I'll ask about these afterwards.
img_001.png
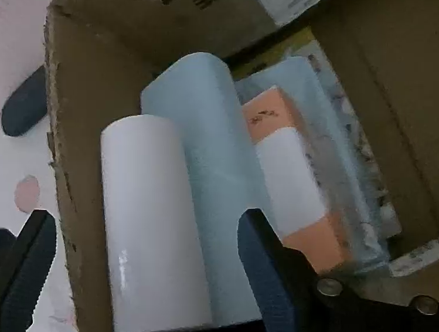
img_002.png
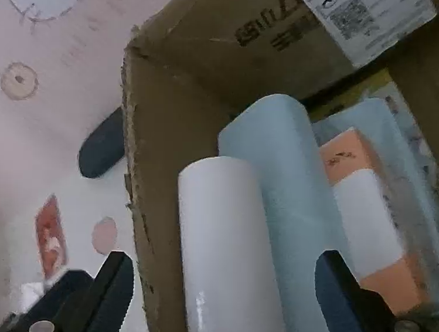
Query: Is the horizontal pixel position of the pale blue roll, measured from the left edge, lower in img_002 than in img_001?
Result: no
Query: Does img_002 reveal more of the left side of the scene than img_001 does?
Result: yes
